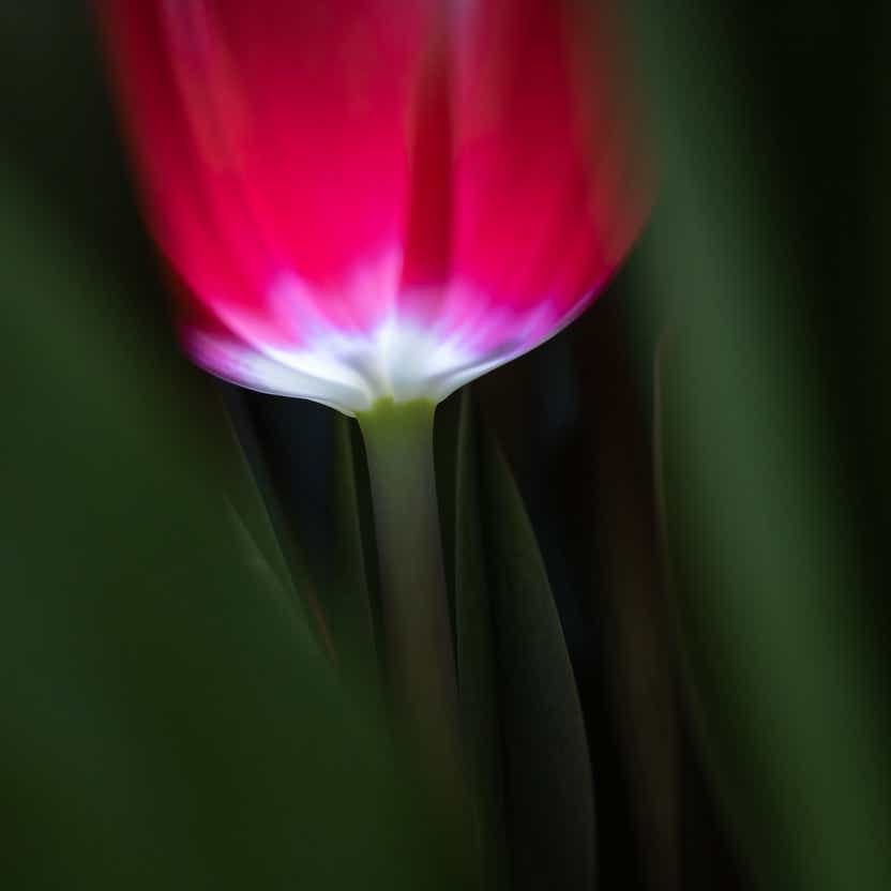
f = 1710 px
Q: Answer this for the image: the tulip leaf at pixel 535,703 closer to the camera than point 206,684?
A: no
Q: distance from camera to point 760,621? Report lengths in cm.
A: about 13.2 centimeters
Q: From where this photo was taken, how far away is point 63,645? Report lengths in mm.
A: about 120 millimeters
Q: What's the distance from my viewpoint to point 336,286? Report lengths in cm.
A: about 14.6 centimeters
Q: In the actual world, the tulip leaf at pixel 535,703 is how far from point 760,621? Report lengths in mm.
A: about 51 millimeters
